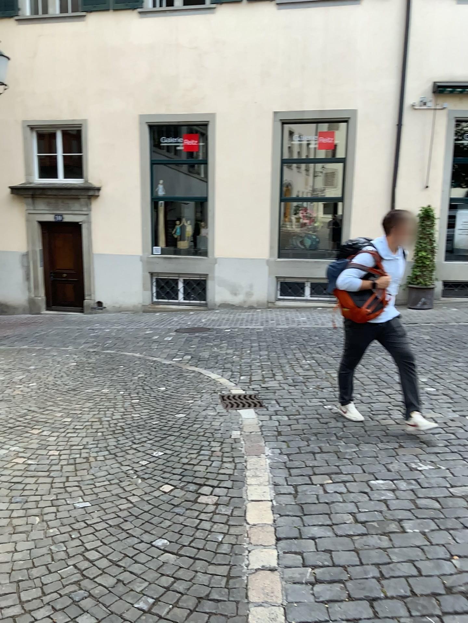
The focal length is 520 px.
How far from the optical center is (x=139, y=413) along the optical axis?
4520 millimetres

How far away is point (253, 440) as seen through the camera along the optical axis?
154 inches

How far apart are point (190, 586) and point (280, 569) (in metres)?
0.41

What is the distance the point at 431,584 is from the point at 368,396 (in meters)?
2.70

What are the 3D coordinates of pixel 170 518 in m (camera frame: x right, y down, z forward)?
(-0.34, 1.11, 2.76)

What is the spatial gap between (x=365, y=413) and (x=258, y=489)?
1605 millimetres

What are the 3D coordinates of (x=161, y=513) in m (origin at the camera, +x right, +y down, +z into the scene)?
(-0.40, 1.11, 2.81)

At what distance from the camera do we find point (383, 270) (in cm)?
396

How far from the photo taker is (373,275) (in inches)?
154

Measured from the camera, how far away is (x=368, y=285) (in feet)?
12.9

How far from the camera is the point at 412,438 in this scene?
385 centimetres

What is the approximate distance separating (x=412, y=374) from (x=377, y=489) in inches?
49.7

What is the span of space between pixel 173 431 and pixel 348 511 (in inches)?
67.8

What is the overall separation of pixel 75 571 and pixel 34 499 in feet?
2.60

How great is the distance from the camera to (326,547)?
2.47m

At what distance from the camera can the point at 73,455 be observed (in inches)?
141

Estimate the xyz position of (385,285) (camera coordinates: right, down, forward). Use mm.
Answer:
(1163, -193, 4016)

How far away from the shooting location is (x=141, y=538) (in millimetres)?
2568
